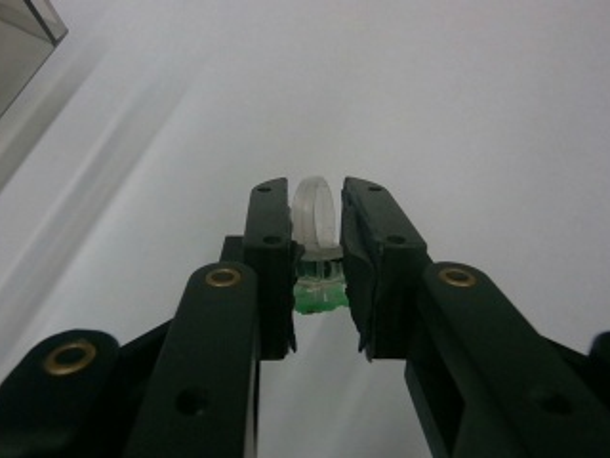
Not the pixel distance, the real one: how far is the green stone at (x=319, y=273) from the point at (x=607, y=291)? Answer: 10.8cm
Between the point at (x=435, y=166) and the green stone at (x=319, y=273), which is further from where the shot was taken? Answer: The point at (x=435, y=166)
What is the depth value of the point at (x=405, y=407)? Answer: 12.9cm
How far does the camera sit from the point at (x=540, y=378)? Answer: 5.5cm
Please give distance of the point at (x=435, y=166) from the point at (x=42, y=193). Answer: 14.9cm
